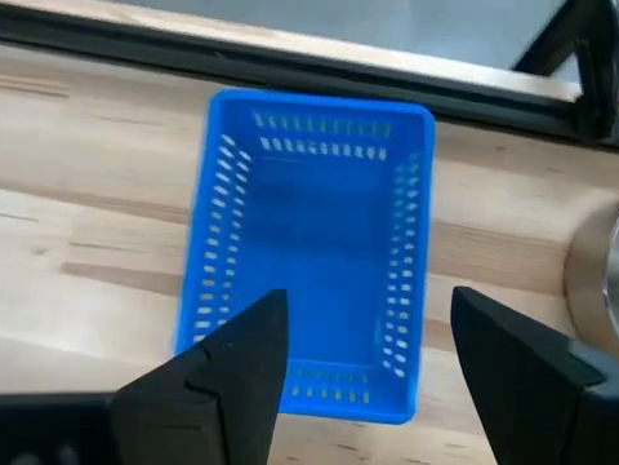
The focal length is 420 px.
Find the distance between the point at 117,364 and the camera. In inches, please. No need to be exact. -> It's roughly 10 inches from the lens.
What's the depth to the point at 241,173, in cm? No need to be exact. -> Depth: 26 centimetres.
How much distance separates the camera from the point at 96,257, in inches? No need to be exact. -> I'd estimate 11 inches.
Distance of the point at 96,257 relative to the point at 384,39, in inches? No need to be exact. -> roughly 9 inches
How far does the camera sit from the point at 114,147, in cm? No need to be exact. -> Maybe 28 centimetres.
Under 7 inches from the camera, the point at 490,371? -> yes
